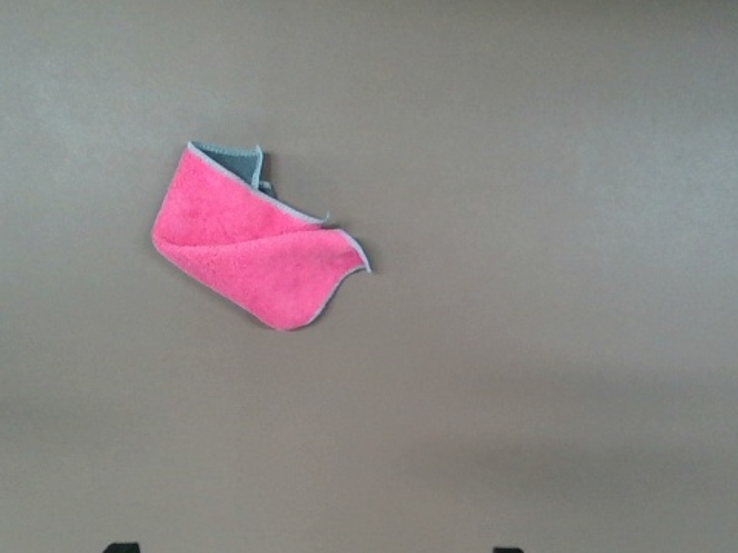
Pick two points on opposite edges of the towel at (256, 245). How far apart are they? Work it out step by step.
Actual size: about 18.0 cm
Edge pixels: (177, 169), (323, 310)
Size in pixels = sqrt((323 - 177)^2 + (310 - 169)^2) = 203 px
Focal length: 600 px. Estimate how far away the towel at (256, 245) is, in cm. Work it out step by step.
Distance from the camera = focal length * actual size / size in pixels = 600 * 18.0 / 203 = 53.2 cm
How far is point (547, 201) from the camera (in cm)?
55.3
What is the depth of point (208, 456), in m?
0.597
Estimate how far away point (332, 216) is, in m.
0.556
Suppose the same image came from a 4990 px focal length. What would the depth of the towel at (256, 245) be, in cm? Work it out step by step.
Distance from the camera = focal length * actual size / size in pixels = 4990 * 18.0 / 203 = 442.5 cm
